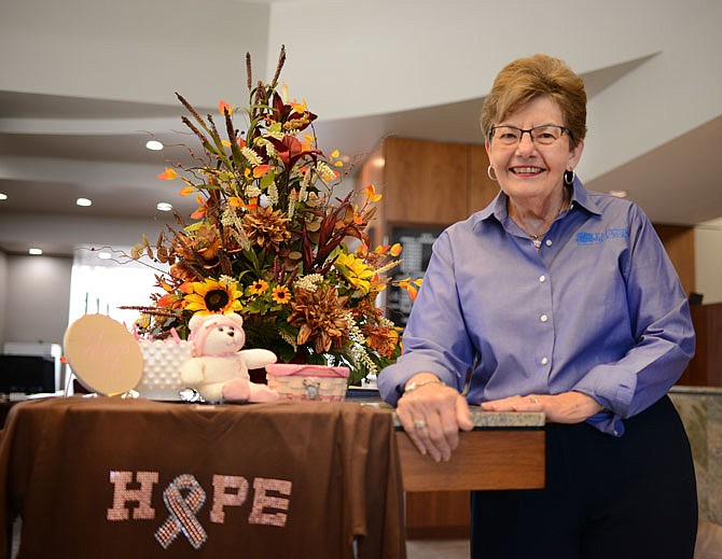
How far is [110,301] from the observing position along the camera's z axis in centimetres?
1154

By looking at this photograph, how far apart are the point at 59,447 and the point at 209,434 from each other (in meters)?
0.18

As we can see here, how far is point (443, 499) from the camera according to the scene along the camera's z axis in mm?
5883

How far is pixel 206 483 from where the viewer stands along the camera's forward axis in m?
0.97

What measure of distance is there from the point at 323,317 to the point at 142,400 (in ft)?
1.67

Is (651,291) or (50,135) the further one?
(50,135)

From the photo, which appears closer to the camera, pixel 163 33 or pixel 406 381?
pixel 406 381

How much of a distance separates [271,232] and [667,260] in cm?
77

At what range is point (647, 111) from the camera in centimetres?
521

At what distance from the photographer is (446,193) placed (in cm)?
650

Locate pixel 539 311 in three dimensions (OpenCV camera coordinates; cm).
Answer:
(32, 6, 139)

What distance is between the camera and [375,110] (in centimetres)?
586

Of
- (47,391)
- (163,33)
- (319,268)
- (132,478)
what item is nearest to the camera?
(132,478)

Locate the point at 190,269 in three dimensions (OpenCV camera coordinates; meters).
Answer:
(-0.36, -0.02, 1.66)

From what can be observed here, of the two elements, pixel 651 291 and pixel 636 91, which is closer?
pixel 651 291

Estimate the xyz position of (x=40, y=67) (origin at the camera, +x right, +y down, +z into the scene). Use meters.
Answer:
(-2.54, -1.68, 6.21)

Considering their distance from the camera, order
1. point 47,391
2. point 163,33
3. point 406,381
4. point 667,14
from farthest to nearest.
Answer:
1. point 47,391
2. point 163,33
3. point 667,14
4. point 406,381

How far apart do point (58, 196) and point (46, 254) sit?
9.47 feet

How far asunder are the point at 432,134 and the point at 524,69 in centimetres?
500

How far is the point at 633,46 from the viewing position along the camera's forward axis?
17.0ft

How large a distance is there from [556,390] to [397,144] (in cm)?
524

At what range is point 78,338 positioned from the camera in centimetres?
115

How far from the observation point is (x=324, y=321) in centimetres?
154
